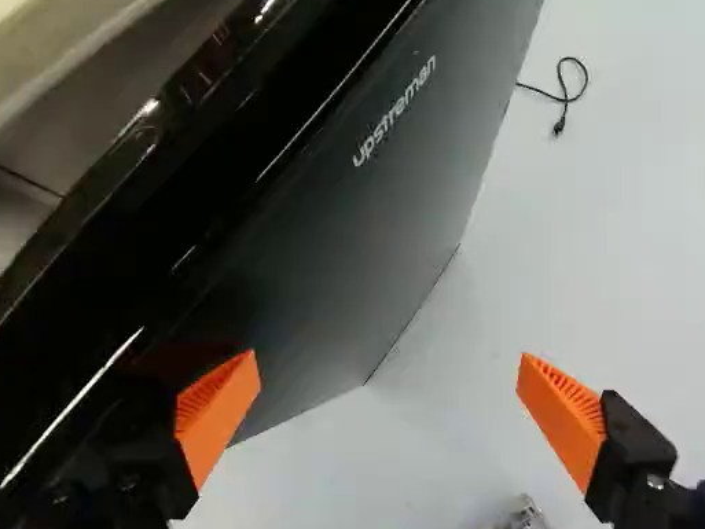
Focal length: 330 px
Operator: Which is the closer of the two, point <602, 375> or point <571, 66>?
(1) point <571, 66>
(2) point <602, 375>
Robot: (2)
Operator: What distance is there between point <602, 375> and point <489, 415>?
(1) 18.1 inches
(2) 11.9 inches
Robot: (2)
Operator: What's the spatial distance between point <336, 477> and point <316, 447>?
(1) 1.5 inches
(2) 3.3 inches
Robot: (2)
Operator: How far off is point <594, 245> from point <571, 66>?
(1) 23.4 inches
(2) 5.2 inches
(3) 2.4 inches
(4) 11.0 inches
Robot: (1)
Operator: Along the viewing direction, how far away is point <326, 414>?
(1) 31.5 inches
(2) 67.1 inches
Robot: (1)
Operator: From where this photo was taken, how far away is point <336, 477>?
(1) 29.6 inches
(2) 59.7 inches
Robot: (1)
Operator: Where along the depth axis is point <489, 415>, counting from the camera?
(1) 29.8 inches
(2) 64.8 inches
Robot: (1)
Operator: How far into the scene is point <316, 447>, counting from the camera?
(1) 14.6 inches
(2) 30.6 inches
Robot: (2)
